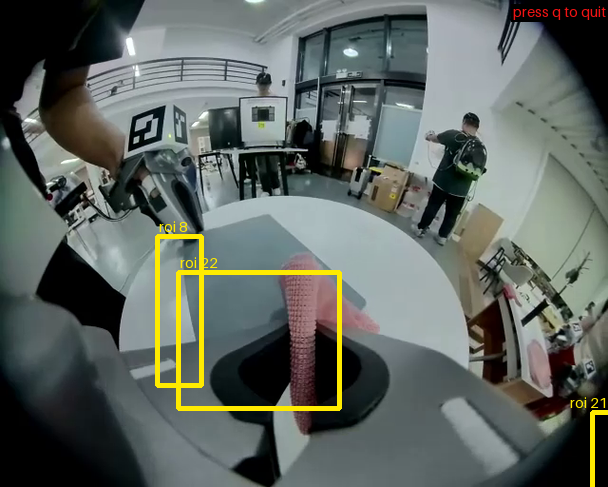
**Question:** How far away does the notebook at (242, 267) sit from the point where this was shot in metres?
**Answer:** 0.16 m.

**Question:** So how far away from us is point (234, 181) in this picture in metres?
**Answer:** 2.91 m.

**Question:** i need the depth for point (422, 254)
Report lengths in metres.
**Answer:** 0.25 m.

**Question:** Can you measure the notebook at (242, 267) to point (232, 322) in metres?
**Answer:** 0.07 m.

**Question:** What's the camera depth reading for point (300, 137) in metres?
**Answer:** 3.35 m.

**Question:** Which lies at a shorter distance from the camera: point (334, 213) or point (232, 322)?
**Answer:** Point (232, 322).

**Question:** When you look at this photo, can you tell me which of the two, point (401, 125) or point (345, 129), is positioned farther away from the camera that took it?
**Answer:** Point (345, 129).

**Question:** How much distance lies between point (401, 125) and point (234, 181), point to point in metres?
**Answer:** 3.93 m.

